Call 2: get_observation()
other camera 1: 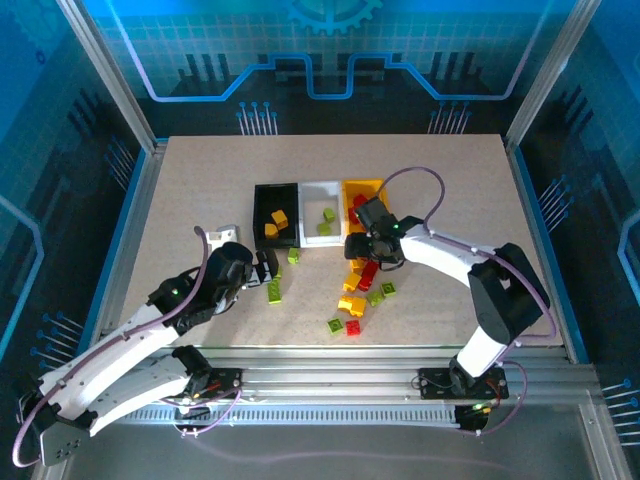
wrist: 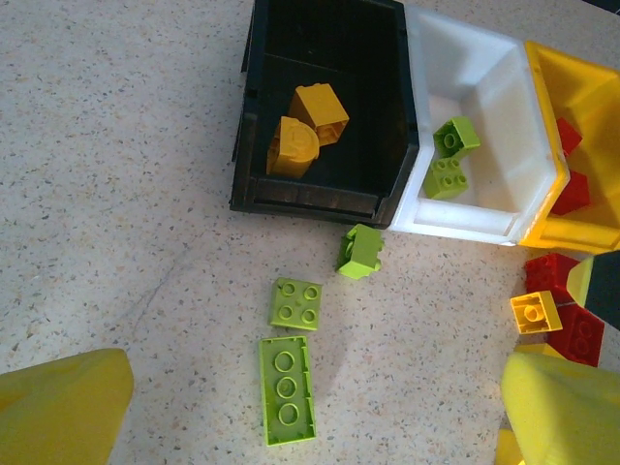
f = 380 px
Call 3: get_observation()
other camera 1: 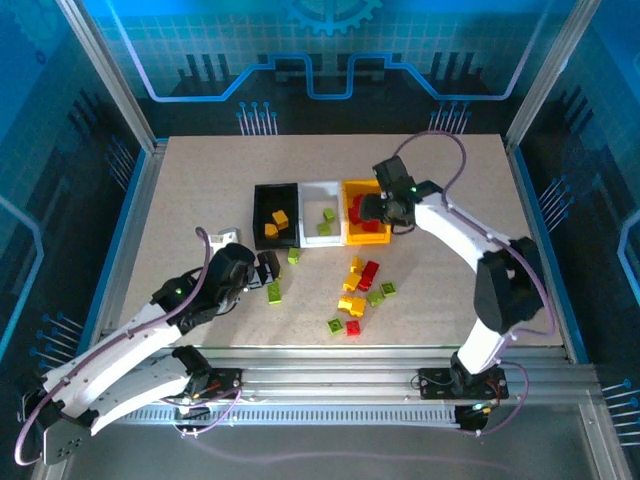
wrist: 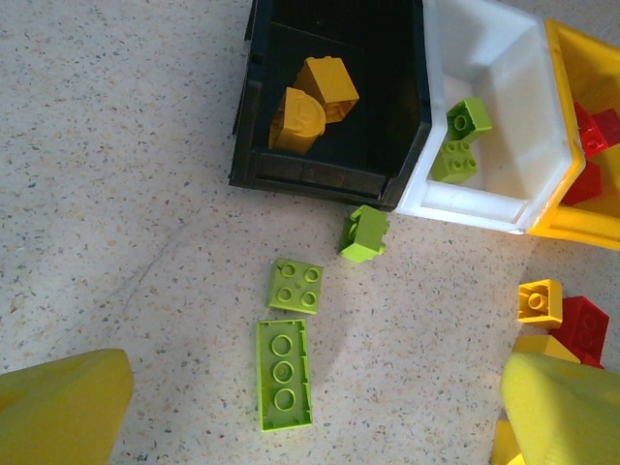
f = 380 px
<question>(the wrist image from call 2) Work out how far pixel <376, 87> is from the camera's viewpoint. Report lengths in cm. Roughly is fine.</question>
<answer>32 cm</answer>
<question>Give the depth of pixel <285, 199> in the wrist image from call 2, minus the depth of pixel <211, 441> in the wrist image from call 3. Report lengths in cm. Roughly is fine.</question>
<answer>4 cm</answer>
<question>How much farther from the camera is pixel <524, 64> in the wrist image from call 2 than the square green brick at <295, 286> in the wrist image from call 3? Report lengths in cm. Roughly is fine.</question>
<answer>8 cm</answer>
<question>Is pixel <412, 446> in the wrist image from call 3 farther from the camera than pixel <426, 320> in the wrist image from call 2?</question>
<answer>no</answer>
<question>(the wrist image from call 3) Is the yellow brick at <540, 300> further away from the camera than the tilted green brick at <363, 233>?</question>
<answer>yes</answer>
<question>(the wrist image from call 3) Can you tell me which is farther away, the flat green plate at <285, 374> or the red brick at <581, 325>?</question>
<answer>the red brick</answer>
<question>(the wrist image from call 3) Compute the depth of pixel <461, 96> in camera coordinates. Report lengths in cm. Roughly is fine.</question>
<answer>37 cm</answer>
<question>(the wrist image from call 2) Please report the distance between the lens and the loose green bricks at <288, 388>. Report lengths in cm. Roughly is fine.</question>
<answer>24 cm</answer>
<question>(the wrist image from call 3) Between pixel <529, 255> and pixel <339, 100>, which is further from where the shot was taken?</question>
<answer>pixel <529, 255></answer>
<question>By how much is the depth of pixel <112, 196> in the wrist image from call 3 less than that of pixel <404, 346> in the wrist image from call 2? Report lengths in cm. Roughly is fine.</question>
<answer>4 cm</answer>
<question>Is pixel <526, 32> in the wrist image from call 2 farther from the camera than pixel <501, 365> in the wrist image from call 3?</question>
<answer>yes</answer>
